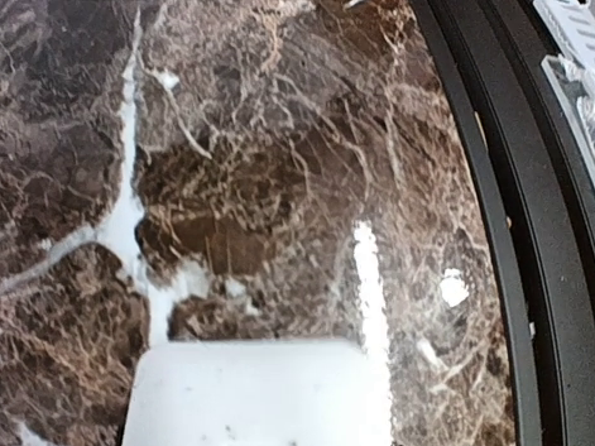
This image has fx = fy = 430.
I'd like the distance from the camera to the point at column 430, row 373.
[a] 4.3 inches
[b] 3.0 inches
a
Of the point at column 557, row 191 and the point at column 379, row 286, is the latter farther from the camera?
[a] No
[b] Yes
a
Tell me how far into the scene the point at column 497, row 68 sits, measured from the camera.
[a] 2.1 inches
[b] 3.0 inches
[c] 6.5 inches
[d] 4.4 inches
c
